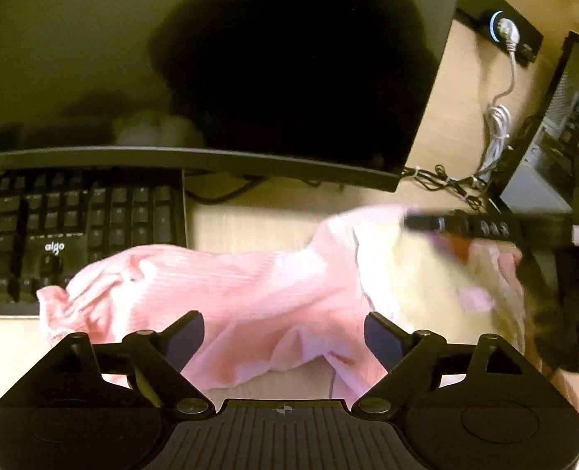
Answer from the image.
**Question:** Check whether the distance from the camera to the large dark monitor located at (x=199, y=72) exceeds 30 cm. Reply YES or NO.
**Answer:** NO

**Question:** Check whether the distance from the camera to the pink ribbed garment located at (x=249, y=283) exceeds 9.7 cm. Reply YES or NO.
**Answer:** YES

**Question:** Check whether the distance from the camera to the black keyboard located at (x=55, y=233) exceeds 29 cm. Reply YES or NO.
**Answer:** NO

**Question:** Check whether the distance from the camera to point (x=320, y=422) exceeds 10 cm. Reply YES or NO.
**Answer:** NO

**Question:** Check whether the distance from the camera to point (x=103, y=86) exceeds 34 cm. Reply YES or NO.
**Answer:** NO

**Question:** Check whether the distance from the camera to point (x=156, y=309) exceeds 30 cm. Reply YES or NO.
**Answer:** NO

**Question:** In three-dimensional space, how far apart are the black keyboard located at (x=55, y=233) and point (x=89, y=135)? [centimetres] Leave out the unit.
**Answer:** 7.8

